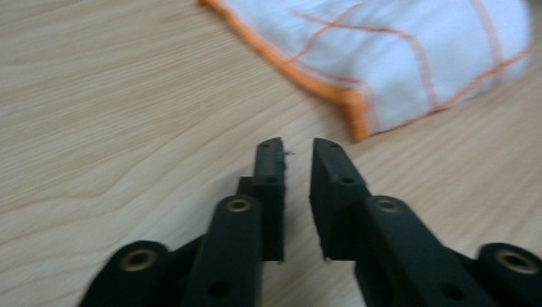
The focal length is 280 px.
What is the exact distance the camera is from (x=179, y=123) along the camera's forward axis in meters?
0.144

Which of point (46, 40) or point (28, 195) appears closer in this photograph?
point (28, 195)

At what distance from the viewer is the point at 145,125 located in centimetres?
14.2

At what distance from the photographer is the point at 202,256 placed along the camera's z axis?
0.055 meters

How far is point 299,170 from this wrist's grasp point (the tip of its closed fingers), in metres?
0.020

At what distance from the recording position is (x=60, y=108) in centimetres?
14.6

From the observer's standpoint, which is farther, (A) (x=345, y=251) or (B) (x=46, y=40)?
(B) (x=46, y=40)

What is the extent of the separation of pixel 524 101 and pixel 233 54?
17.7 centimetres

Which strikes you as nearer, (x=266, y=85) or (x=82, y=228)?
(x=82, y=228)

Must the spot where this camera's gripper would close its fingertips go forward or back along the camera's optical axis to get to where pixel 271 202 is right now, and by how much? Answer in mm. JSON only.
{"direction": "back", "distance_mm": 36}

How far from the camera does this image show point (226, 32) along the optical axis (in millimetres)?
184

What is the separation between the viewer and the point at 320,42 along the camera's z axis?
0.174 metres

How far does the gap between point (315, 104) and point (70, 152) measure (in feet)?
0.414

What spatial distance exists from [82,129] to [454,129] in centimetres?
19.6

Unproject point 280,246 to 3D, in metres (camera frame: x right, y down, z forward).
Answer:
(0.003, 0.026, 0.078)

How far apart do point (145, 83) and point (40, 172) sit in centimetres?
6.7

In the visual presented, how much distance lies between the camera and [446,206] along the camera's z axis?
12.6cm

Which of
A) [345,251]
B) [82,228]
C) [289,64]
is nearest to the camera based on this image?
[345,251]

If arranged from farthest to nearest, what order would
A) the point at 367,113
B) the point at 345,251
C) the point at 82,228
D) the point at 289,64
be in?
the point at 289,64 → the point at 367,113 → the point at 82,228 → the point at 345,251

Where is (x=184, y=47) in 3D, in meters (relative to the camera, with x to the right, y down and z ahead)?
(-0.054, -0.067, 0.175)

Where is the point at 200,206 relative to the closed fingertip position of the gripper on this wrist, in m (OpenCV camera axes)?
(-0.041, 0.017, 0.009)

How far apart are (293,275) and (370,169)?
0.204 feet

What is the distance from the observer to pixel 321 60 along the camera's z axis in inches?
6.55

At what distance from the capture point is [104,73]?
161 millimetres

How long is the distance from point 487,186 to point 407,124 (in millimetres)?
47

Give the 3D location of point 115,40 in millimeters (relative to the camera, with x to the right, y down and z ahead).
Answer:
(-99, -72, 176)

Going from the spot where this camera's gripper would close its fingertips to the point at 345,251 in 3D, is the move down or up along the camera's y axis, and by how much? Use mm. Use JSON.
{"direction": "down", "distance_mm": 20}
